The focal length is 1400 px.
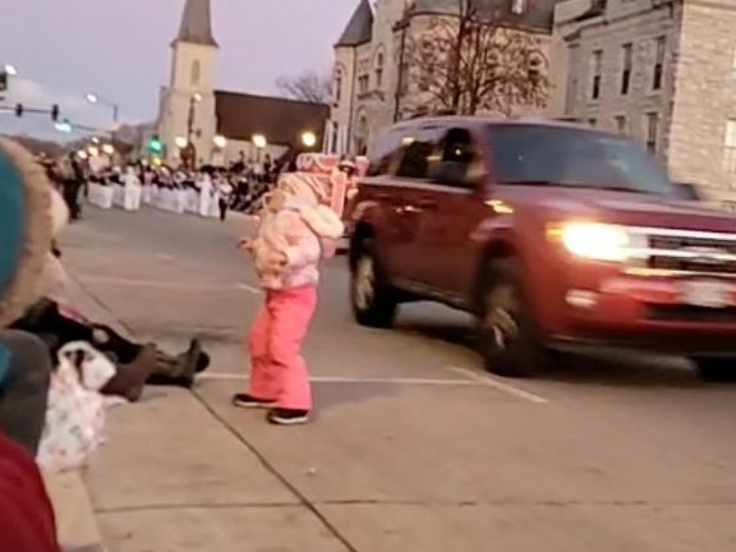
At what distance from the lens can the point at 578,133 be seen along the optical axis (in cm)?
1125

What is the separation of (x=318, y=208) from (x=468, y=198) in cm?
338

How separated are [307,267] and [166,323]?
4.59m

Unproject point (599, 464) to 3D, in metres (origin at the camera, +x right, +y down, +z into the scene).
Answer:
(1.14, 0.92, 6.84)

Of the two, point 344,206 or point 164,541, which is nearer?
point 164,541

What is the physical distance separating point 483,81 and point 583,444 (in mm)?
39281

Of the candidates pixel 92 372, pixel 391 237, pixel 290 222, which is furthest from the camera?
pixel 391 237

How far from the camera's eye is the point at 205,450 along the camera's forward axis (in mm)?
6577

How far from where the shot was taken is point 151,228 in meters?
36.5

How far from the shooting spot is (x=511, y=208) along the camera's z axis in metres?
9.90

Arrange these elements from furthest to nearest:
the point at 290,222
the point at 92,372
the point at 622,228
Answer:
the point at 622,228, the point at 290,222, the point at 92,372

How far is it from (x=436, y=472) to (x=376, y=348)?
15.2 feet

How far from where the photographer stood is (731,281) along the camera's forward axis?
9.52 meters

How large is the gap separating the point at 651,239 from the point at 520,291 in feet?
3.15

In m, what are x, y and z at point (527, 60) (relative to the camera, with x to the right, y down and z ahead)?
(6.22, -8.42, 54.71)

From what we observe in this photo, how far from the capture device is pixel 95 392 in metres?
4.08

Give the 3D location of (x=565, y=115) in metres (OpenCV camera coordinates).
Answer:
(8.15, -6.62, 57.69)

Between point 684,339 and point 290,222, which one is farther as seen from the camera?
point 684,339

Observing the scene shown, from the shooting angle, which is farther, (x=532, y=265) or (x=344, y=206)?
(x=344, y=206)

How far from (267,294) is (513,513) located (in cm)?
240

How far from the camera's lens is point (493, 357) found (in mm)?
9822

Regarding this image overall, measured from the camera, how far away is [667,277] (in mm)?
9319

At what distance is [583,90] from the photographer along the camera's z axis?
5552 centimetres
